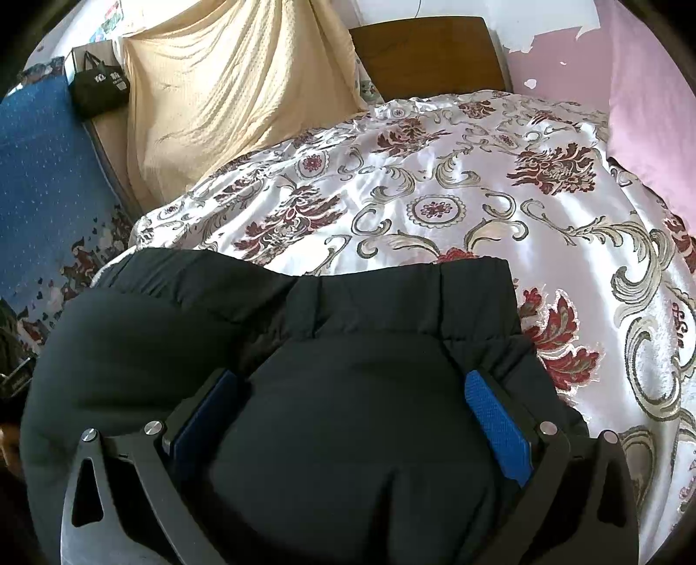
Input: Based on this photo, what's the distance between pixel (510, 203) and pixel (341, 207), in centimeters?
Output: Around 20.4 centimeters
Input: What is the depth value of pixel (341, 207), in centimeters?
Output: Around 32.8 centimeters
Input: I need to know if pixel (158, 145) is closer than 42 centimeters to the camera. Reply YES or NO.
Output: NO
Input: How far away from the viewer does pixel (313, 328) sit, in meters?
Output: Around 0.153 meters
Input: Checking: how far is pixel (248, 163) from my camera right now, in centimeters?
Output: Around 66.9 centimeters
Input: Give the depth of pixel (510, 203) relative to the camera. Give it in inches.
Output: Around 9.5 inches
